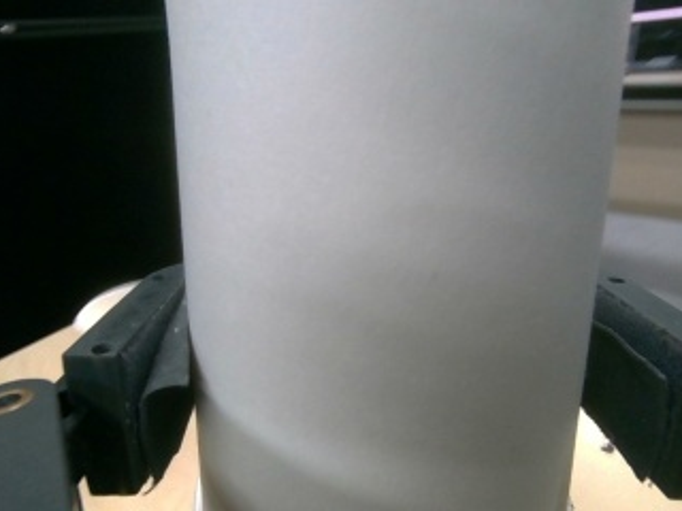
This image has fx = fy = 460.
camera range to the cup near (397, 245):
5.3 cm.
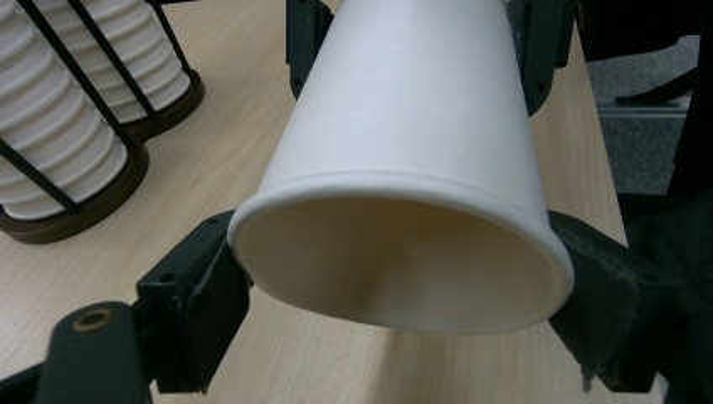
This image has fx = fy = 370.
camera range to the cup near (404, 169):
5.8 cm.
